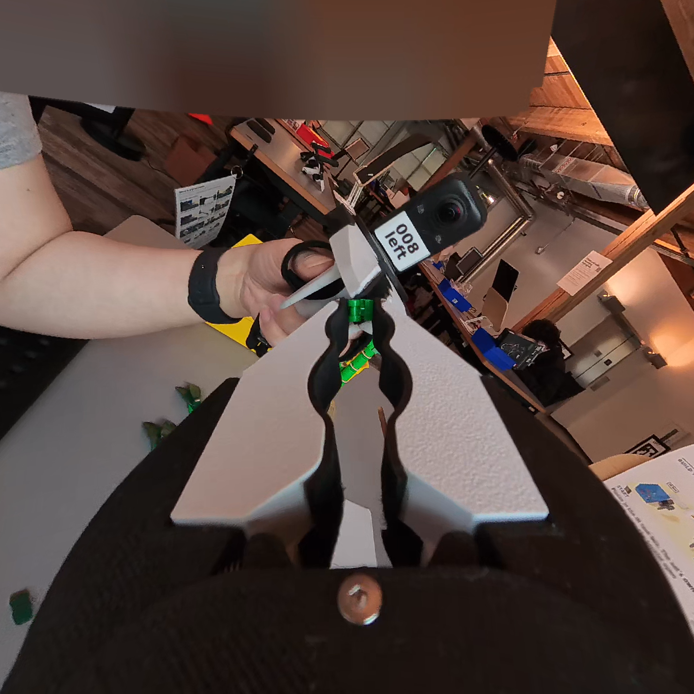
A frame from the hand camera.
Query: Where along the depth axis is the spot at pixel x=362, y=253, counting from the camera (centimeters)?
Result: 18.1 cm, roughly.
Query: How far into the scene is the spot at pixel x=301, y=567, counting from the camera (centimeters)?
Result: Approximately 38.2 cm.
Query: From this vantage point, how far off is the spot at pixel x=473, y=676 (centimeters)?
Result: About 4.4 cm.
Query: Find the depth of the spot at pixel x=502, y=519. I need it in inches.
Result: Roughly 2.5 in.
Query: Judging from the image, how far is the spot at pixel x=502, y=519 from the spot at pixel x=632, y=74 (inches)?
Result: About 141.7 in apart.
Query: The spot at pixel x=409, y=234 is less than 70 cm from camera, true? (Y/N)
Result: Y
